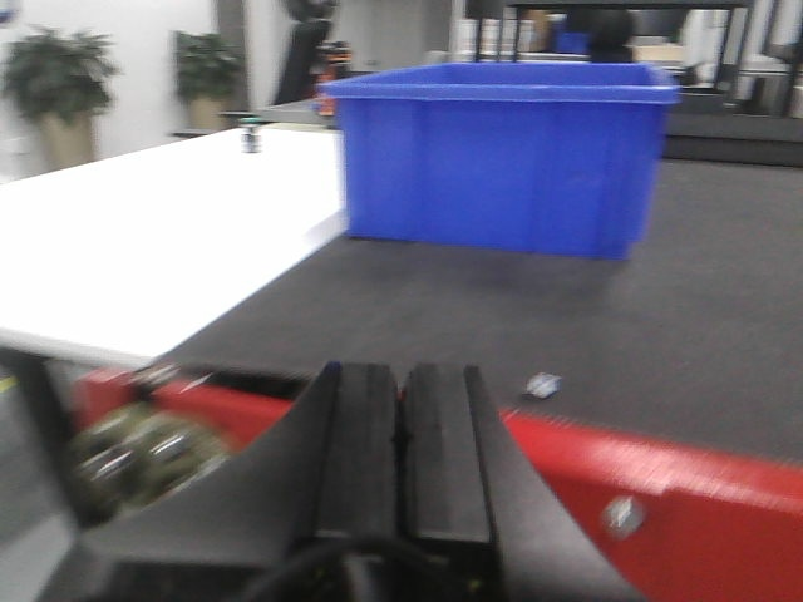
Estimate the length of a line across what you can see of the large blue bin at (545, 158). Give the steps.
Physical size ≈ 31.1 cm
Edge pixels: (345, 155), (656, 161)
Size in the image = √((656 − 345)² + (161 − 155)²) = 311 px
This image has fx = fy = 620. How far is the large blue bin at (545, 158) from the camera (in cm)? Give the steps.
Distance from the camera = focal length × physical size ÷ size in the image = 620 × 31.1 ÷ 311 = 62.0 cm
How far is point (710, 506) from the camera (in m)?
0.31
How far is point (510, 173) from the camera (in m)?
0.63
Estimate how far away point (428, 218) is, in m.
0.68
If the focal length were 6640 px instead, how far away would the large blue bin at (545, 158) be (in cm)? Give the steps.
Distance from the camera = focal length × physical size ÷ size in the image = 6640 × 31.1 ÷ 311 = 664.0 cm
